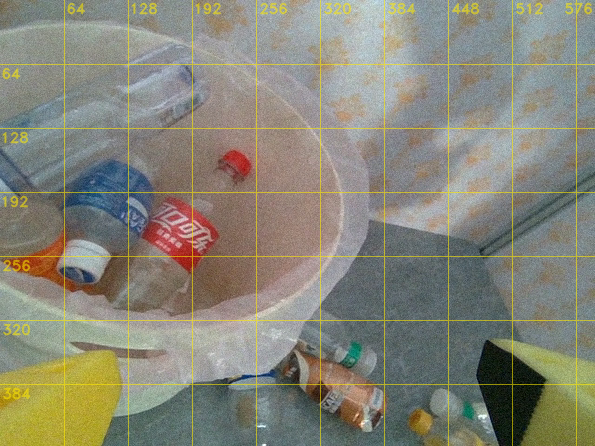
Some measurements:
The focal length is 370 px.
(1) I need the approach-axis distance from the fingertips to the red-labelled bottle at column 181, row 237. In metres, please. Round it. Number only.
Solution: 0.21
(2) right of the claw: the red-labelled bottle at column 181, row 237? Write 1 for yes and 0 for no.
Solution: 0
